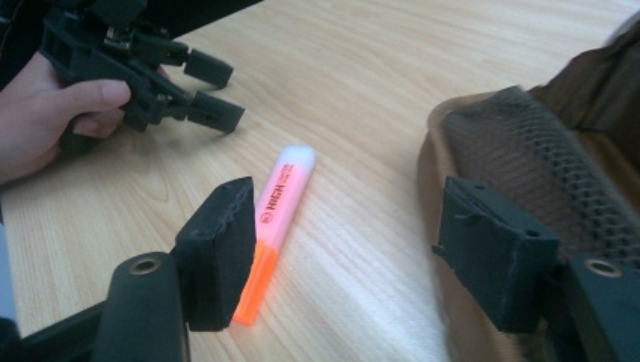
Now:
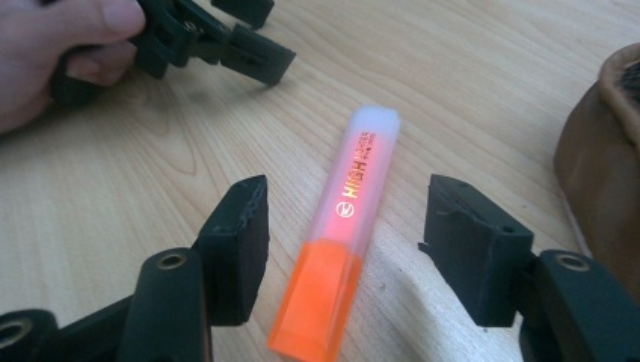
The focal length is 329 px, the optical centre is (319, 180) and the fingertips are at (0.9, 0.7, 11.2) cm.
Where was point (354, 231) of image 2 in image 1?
[271, 232]
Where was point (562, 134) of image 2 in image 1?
[418, 159]
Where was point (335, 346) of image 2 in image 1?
[254, 307]
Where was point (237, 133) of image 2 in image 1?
[200, 169]
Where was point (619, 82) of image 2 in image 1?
[441, 123]
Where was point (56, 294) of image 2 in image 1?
[62, 290]
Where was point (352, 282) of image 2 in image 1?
[268, 266]
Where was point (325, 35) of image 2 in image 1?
[272, 92]
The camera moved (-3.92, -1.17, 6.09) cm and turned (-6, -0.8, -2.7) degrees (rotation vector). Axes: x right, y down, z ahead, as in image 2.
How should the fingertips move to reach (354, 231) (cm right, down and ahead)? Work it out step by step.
Match in image 1: (271, 232)
Lens distortion: small
With the camera's turn undone = (271, 232) rotated by (6, 0.8, 2.7) degrees = (275, 195)
Shift in x = 275 - 354 = -79 px
Pixels from centre = 275 - 319 = -44 px
Depth = (focal length * move right - pixels from centre * move ahead) / shift = (329 * (-3.92) - (-44) * 6.09) / (-79) = (-1289.68 - (-267.96)) / (-79) = -1021.72 / (-79) = 12.9 cm
Right of the camera = (x - centre x) * depth / focal length = (354 - 319) * 12.9 / 329 = 1.4 cm
Down from the camera = (y - centre y) * depth / focal length = (231 - 180) * 12.9 / 329 = 2.0 cm
Offset = (right, down, depth) - fingertips = (1.4, 2.0, 12.9) - (0.9, 0.7, 11.2) = (0.5, 1.3, 1.7) cm
Between the fingers? maybe
